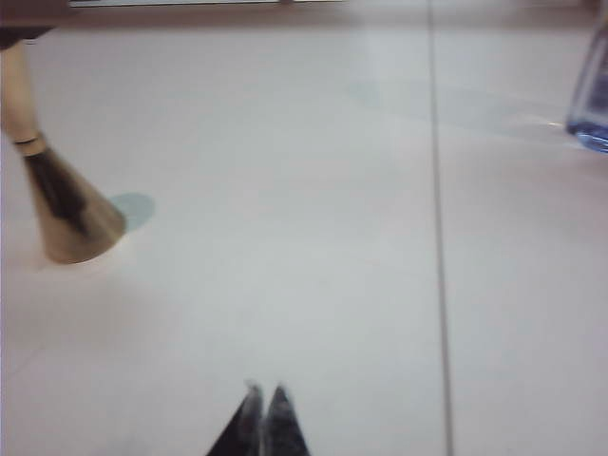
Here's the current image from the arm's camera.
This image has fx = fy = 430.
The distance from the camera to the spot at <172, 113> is 406 millimeters.
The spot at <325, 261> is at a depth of 255 millimeters.
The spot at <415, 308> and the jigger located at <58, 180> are 210 millimeters apart.
